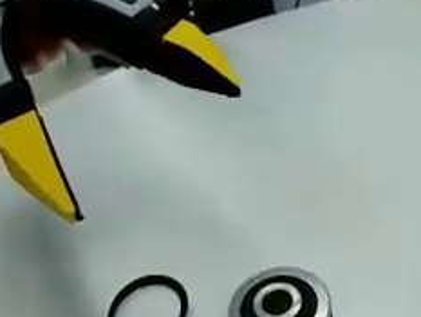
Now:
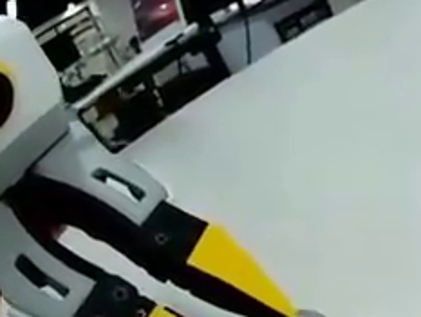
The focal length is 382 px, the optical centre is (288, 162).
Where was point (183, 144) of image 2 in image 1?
hidden
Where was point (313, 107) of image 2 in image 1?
[351, 73]
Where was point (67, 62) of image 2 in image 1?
out of view
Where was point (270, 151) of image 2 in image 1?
[299, 103]
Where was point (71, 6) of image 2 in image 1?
out of view
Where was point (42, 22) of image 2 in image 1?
out of view
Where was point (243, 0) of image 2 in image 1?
out of view
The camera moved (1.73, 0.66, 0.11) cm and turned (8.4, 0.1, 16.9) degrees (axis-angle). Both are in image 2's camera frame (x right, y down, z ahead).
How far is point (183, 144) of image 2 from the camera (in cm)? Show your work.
Match in image 1: hidden, so can't triangulate
Depth: about 46.7 cm
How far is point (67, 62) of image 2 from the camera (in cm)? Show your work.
Match in image 1: out of view, so can't triangulate
Depth: about 293.4 cm
